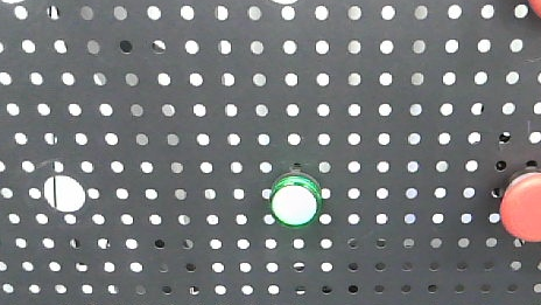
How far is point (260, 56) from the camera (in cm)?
28.2
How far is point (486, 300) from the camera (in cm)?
34.6
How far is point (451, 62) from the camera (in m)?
0.283
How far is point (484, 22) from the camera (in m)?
0.277
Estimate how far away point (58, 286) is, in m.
0.345
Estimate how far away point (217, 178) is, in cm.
30.9
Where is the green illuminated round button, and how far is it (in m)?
(295, 199), 0.302 m
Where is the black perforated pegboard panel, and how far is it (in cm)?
(252, 215), 32.1 cm
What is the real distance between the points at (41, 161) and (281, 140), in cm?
13.0
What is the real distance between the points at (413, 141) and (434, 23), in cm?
6.0
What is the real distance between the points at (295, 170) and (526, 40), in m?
0.134
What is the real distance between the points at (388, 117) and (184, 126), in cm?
10.6
